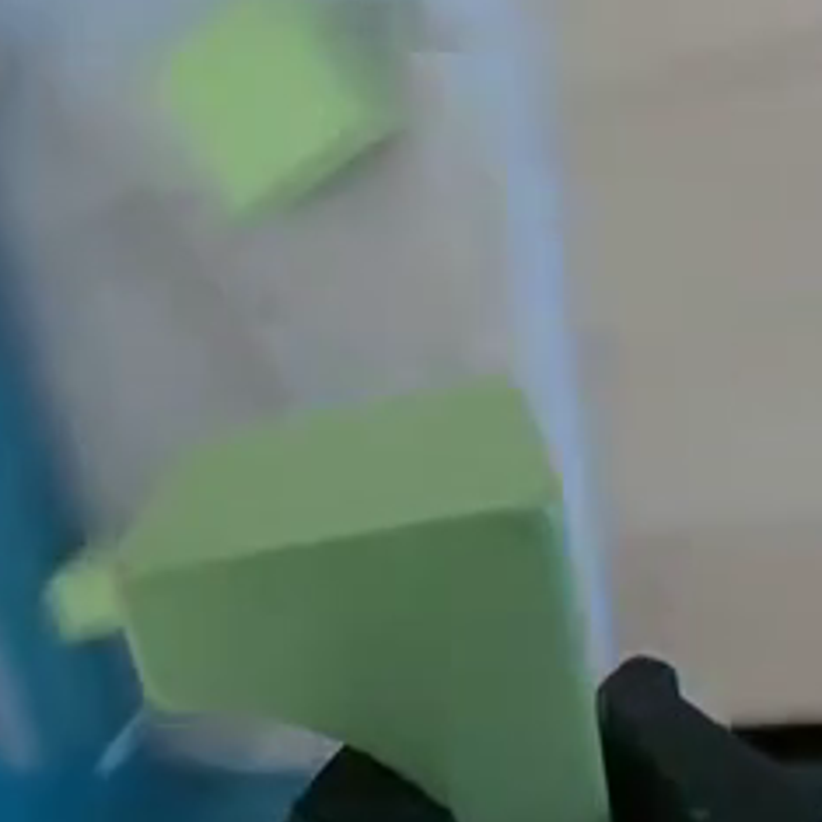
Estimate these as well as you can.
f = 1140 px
width across the light green block seen at (274, 99) = 4.2 cm
